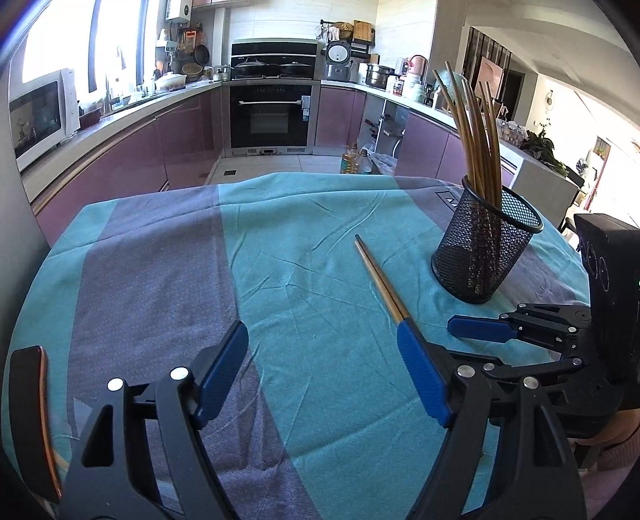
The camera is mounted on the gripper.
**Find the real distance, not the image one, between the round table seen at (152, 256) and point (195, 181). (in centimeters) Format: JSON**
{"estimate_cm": 140.6}

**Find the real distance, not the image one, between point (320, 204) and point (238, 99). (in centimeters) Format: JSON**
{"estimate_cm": 212.4}

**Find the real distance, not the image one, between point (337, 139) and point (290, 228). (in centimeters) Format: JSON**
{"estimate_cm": 227.5}

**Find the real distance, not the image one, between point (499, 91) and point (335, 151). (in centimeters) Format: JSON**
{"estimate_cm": 284.7}

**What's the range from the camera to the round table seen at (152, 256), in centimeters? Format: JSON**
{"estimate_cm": 18.9}

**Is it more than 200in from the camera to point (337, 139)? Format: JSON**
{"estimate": false}

